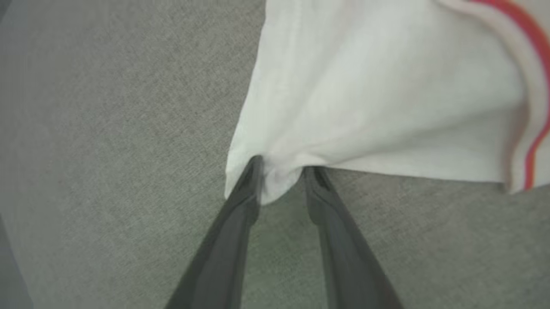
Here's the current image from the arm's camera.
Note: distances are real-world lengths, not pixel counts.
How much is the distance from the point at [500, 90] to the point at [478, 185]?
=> Around 0.039 m
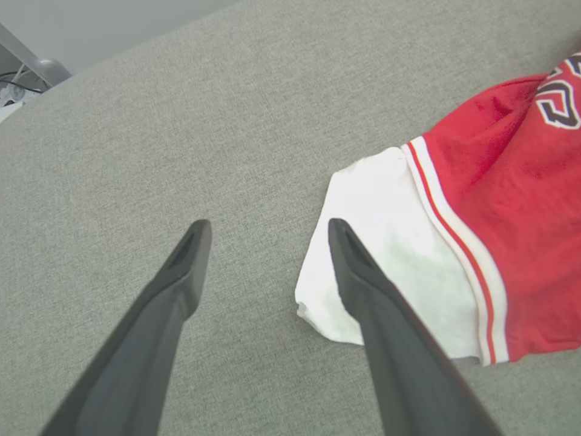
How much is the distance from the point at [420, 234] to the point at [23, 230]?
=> Around 0.335 m
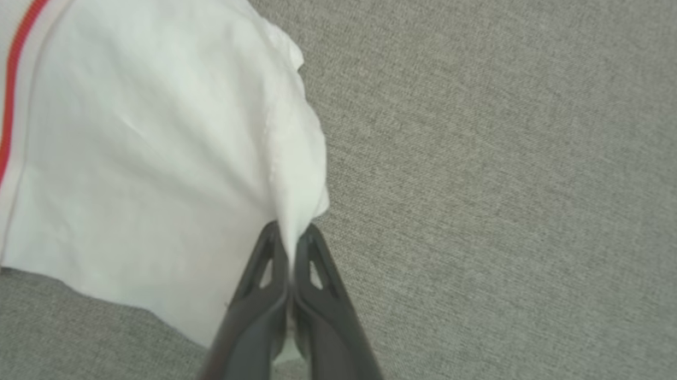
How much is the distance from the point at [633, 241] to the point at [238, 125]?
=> Around 0.176 m
